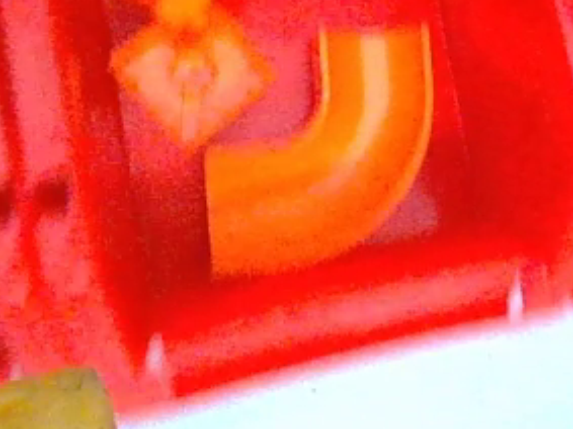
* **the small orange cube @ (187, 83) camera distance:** 22 cm.
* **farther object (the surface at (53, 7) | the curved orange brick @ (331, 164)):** The curved orange brick @ (331, 164).
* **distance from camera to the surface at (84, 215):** 16 cm.
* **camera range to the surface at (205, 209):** 23 cm.
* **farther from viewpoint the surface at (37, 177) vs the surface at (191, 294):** The surface at (191, 294).
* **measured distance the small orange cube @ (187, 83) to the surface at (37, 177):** 7 cm.
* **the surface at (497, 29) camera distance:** 20 cm.
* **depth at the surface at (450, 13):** 23 cm.
